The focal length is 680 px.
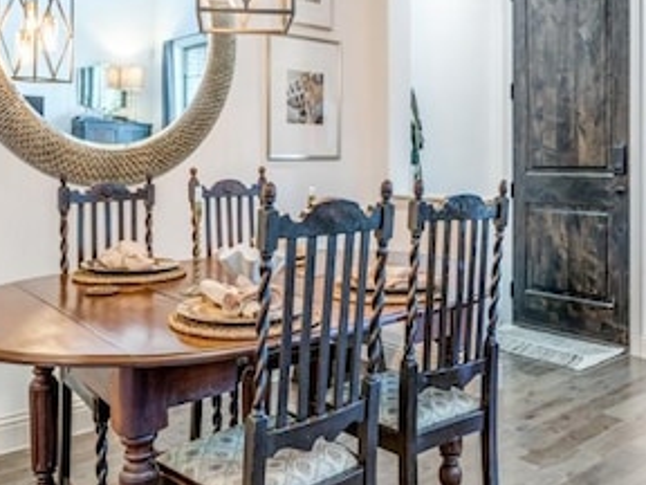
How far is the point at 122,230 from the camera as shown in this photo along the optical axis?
254cm

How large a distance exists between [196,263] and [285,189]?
1.20m

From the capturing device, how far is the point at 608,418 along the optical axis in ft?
9.86

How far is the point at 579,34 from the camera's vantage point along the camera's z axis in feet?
13.1

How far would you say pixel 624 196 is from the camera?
3869 millimetres

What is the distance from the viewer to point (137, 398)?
4.97 feet

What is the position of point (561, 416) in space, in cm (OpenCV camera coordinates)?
(105, 74, 304)

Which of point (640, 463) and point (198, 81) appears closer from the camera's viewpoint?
point (640, 463)

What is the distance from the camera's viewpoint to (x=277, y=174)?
11.6ft

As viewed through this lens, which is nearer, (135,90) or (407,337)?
(407,337)

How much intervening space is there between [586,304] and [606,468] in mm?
1751

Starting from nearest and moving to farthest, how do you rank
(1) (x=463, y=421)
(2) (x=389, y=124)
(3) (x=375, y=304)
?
1. (3) (x=375, y=304)
2. (1) (x=463, y=421)
3. (2) (x=389, y=124)

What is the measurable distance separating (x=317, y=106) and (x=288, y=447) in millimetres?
2468

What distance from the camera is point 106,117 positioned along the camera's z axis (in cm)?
290

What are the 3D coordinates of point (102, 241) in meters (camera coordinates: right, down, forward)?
(-0.84, -0.02, 2.68)

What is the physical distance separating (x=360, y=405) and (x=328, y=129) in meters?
2.35

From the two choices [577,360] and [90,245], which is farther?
[577,360]

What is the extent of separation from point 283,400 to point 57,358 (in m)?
0.45

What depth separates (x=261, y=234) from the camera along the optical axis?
1305 mm

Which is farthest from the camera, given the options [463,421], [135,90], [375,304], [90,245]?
[135,90]

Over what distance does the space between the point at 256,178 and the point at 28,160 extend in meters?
1.09

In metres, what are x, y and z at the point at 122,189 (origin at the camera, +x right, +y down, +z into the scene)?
(-0.72, -0.20, 2.51)

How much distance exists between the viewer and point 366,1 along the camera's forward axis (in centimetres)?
378
